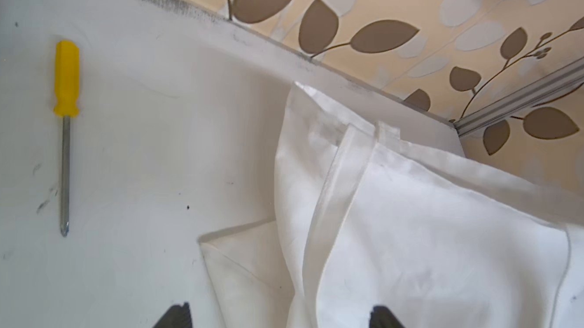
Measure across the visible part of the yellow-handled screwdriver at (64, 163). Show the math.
Actual size ≈ 16.1 cm
Opposite edges: (63, 236), (68, 40)
Apparent size = √((68 − 63)² + (236 − 40)²) = 196 px
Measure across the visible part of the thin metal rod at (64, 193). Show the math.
Actual size ≈ 9.5 cm
Opposite edges: (63, 236), (66, 116)
Apparent size = √((66 − 63)² + (236 − 116)²) = 120 px
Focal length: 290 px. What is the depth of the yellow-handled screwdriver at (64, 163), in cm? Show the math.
Depth = focal length × actual size ÷ apparent size = 290 × 16.1 ÷ 196 = 23.8 cm
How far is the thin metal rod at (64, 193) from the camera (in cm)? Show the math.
Depth = focal length × actual size ÷ apparent size = 290 × 9.5 ÷ 120 = 23.0 cm
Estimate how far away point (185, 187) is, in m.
0.29
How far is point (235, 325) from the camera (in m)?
0.27
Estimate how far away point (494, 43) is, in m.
0.54
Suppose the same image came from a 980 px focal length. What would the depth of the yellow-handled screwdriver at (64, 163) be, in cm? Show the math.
Depth = focal length × actual size ÷ apparent size = 980 × 16.1 ÷ 196 = 80.5 cm
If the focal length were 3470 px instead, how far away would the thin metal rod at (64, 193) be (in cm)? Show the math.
Depth = focal length × actual size ÷ apparent size = 3470 × 9.5 ÷ 120 = 274.7 cm
